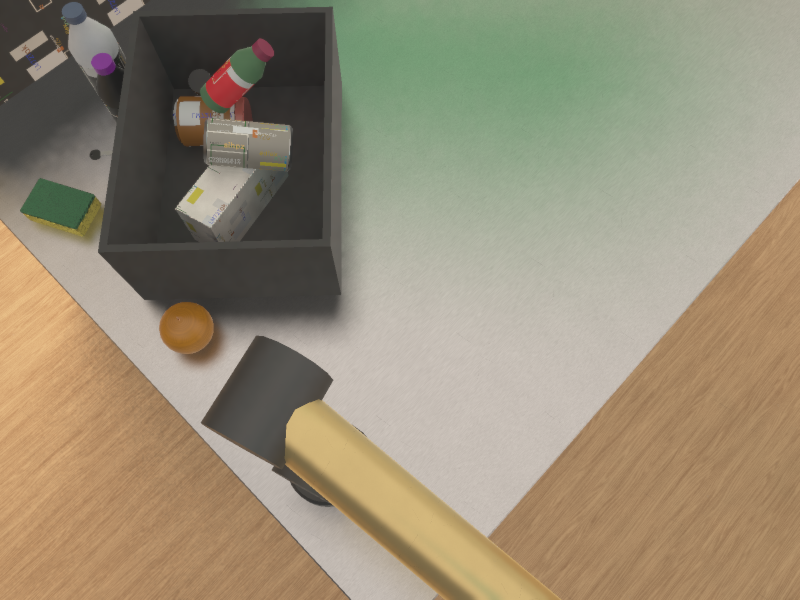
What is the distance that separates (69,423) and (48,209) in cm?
89.2

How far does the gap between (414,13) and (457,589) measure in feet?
3.330

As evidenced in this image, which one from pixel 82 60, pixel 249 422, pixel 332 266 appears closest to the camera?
pixel 249 422

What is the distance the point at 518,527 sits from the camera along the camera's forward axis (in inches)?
65.17

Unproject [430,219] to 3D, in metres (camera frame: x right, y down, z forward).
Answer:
(0.049, -0.129, 1.078)

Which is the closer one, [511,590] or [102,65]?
[511,590]

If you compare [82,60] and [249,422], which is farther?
[82,60]

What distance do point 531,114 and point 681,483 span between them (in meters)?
1.064

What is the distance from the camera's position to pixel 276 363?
1.895ft

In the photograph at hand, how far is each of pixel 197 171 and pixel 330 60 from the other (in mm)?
297

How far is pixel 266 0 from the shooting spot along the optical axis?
48.88 inches

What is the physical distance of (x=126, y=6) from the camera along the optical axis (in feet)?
4.577

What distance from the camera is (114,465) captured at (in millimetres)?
1709

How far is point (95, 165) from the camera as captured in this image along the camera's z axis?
1.114 metres

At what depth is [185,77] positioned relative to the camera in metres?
1.139

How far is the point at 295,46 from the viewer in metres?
1.078

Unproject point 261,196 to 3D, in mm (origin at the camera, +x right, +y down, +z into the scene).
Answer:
(-216, -161, 1051)
